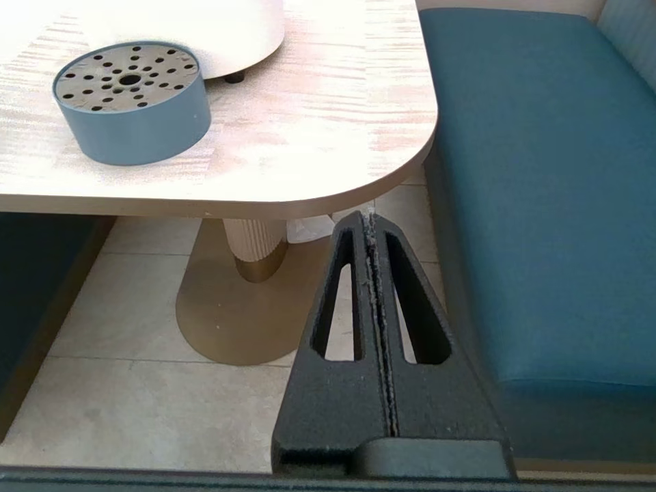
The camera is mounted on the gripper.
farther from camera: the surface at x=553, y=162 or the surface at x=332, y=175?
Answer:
The surface at x=553, y=162.
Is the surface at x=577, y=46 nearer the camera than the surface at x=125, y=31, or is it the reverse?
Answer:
The surface at x=125, y=31.
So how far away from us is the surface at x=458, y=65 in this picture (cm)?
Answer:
~107.1 centimeters.
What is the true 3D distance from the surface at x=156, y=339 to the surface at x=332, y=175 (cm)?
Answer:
~88.3 centimeters.
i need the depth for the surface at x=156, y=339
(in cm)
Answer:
~107.2 centimeters.
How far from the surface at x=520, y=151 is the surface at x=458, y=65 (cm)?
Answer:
~34.5 centimeters.
